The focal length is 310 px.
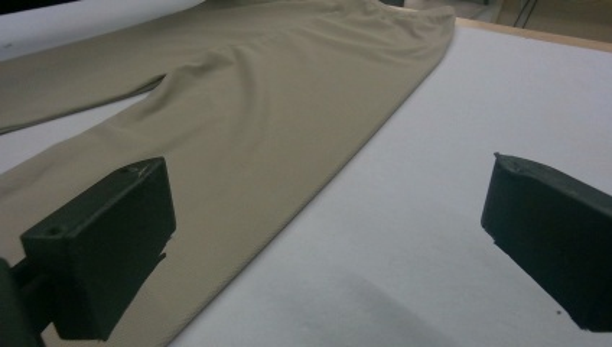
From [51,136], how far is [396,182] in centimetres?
23.8

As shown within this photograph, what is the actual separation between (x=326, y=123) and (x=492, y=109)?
0.409 feet

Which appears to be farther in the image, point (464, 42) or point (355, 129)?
point (464, 42)

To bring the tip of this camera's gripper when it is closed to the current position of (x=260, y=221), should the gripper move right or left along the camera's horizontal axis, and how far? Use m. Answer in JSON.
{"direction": "left", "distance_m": 0.032}

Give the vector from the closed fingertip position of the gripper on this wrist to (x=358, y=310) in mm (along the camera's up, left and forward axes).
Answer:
(-48, -12, 11)

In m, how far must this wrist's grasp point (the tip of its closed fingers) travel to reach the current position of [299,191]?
0.063

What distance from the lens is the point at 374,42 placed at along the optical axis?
0.335 meters

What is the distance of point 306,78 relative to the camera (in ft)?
0.901

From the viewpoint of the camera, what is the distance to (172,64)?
0.300 m

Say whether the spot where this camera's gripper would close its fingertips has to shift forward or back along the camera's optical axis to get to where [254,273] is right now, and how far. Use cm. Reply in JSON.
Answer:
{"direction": "forward", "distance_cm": 2.5}

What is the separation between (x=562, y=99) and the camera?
0.239 meters

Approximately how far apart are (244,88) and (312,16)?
200mm

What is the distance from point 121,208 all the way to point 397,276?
0.110m

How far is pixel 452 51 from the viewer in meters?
0.316

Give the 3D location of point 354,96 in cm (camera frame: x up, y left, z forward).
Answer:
(6.2, -3.9, 25.2)

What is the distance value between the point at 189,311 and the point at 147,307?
0.018 meters

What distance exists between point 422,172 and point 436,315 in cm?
8.5

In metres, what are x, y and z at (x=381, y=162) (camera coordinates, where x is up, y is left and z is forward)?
(0.006, -0.046, 0.190)

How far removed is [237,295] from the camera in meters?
0.130

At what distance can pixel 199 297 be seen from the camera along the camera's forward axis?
0.424 ft

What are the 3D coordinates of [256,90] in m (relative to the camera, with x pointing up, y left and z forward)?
(0.069, 0.041, 0.260)

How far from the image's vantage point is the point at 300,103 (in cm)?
24.5

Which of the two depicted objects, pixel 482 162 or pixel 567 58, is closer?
pixel 482 162

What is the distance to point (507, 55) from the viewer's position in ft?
0.994

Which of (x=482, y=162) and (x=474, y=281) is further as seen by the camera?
(x=482, y=162)

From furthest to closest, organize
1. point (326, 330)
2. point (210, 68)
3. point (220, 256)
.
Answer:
point (210, 68), point (220, 256), point (326, 330)

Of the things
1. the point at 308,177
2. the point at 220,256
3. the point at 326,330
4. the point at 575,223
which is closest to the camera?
the point at 575,223
